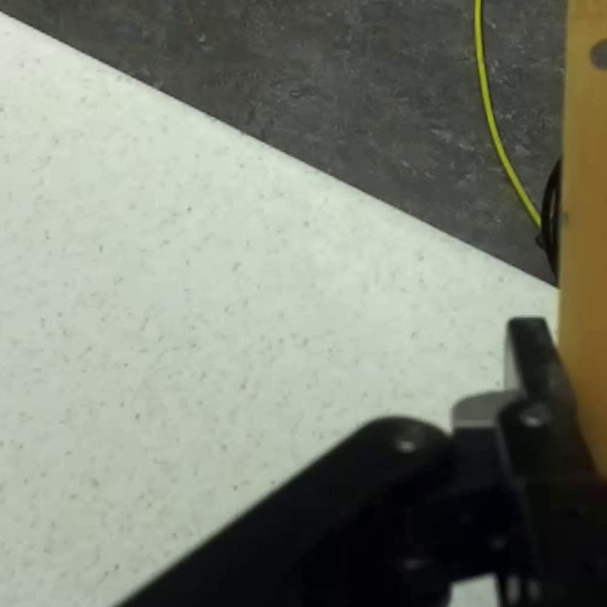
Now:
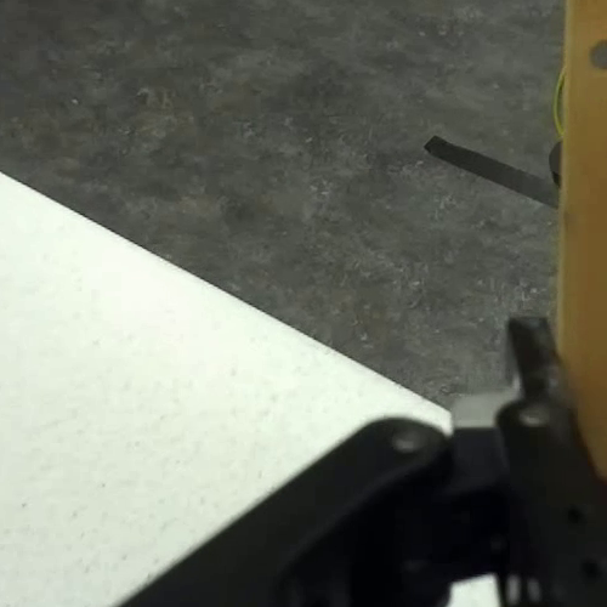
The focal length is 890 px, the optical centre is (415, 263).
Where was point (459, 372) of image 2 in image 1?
[309, 72]
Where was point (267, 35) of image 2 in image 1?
out of view
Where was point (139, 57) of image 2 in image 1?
out of view
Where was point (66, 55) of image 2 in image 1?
out of view
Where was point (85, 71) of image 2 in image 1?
out of view
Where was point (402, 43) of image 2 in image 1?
out of view
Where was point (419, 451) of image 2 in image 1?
on the gripper
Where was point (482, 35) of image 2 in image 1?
out of view
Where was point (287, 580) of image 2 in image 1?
on the gripper
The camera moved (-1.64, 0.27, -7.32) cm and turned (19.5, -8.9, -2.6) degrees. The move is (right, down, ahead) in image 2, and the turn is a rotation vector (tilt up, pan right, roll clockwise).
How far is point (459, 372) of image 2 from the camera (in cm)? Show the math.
Same point in image 1: (309, 72)
Lens distortion: small
With the camera's turn undone = (309, 72) rotated by (-19.5, 8.9, 2.6) degrees = (451, 378)
Disparity in x = 451 - 459 = -8 px, too small to triangulate
Estimated depth ≈ 155.0 cm
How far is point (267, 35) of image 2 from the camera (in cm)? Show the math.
Same point in image 1: out of view, so can't triangulate
Estimated depth ≈ 243.7 cm
